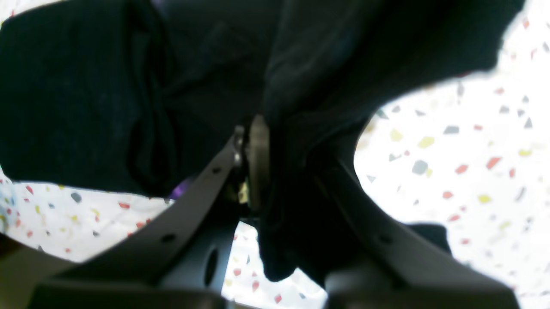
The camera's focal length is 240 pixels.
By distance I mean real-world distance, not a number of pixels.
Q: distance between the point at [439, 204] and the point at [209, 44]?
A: About 0.243 meters apart.
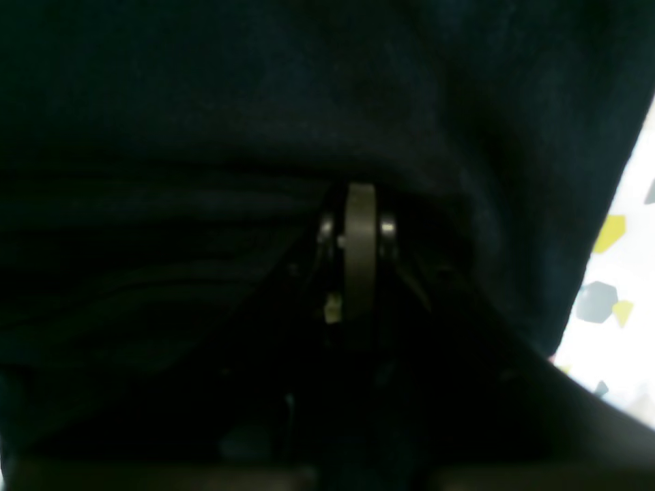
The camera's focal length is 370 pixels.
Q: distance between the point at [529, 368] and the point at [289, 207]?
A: About 0.072 meters apart.
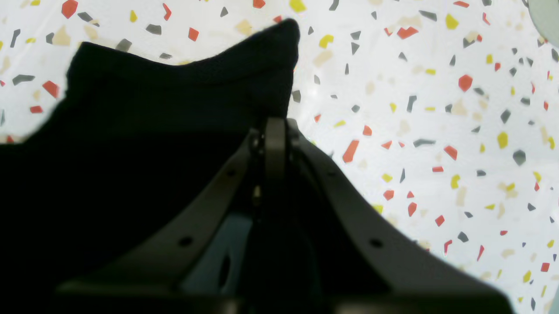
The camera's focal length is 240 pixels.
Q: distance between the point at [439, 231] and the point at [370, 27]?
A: About 0.179 meters apart.
